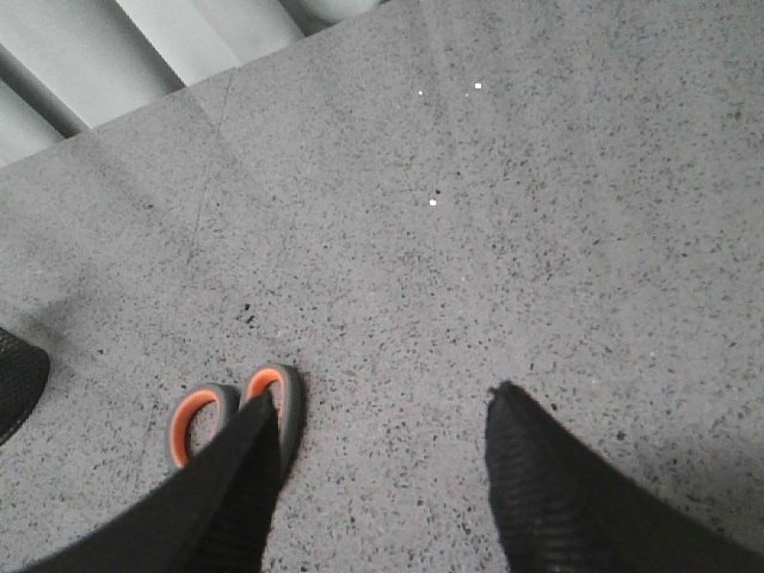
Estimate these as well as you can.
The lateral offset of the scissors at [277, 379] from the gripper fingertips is 55 millimeters to the left.
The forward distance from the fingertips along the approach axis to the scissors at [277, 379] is 169 millimeters.
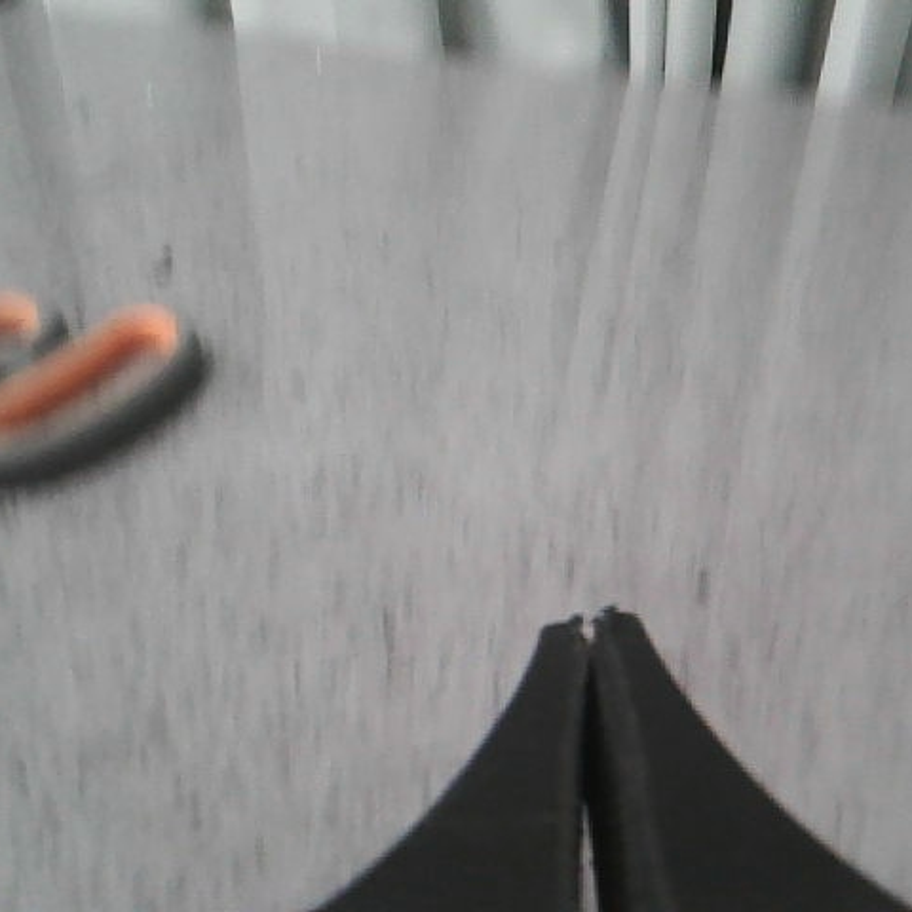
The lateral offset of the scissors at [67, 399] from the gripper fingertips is 139 millimeters to the left.
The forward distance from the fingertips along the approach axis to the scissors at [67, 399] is 139 millimeters.
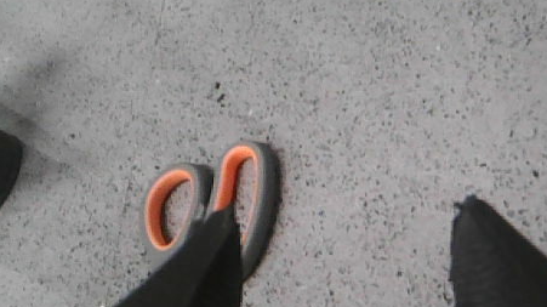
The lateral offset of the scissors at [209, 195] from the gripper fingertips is 70 millimeters to the left.
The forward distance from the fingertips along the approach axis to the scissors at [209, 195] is 166 millimeters.
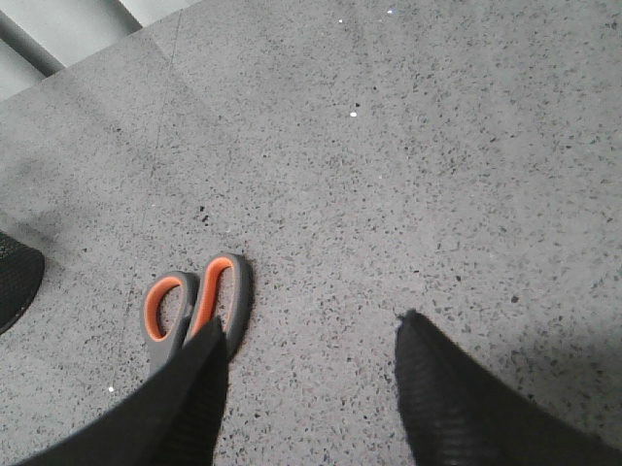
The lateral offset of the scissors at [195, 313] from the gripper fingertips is 70 millimeters to the left.
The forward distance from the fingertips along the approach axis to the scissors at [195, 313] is 151 millimeters.
